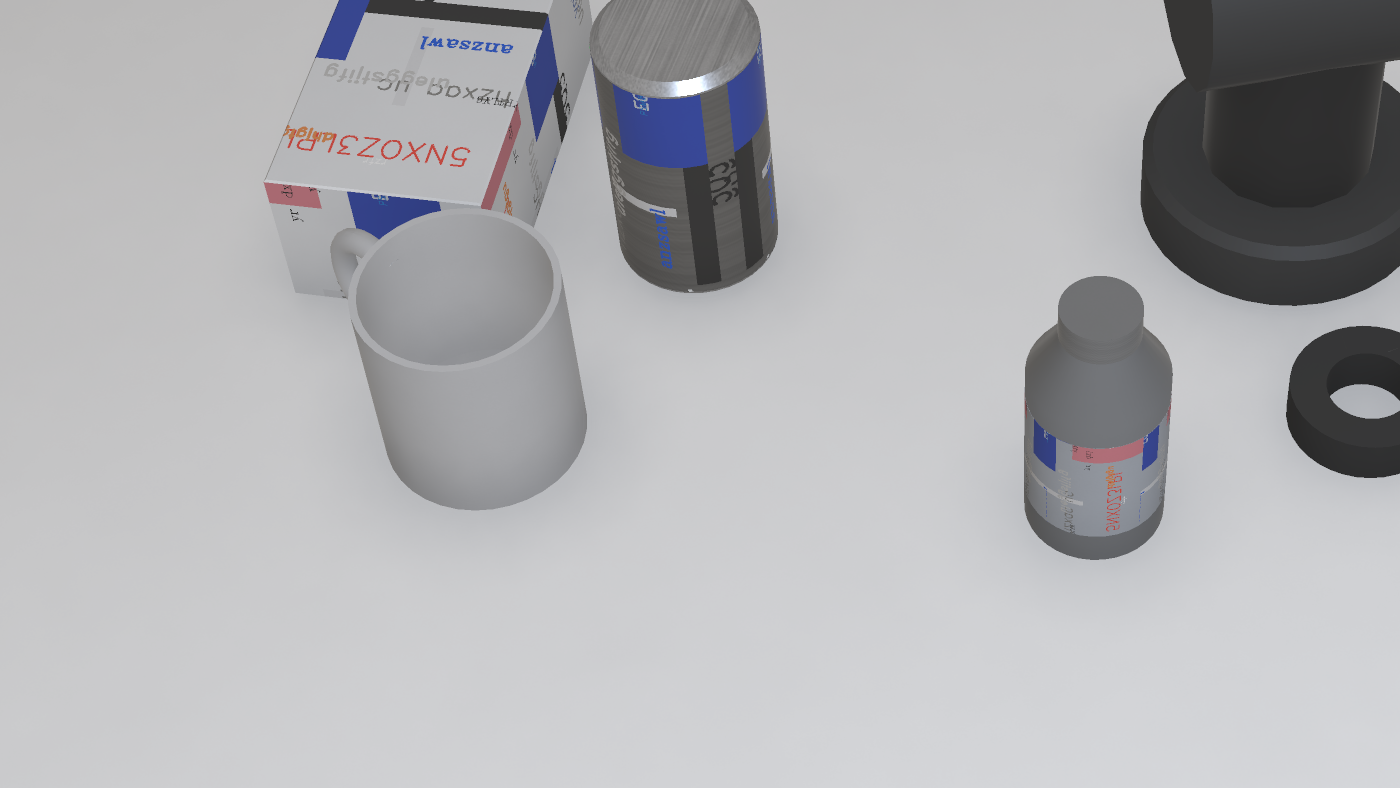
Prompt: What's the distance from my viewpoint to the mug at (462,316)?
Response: It's about 46.5 in away.

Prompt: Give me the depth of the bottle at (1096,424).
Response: Around 41.4 in.

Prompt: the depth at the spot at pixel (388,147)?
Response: It's about 46.6 in away.

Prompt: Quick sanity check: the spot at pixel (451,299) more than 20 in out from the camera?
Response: yes

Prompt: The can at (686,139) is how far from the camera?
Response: Around 44.8 in.

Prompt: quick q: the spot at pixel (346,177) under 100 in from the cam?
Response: yes

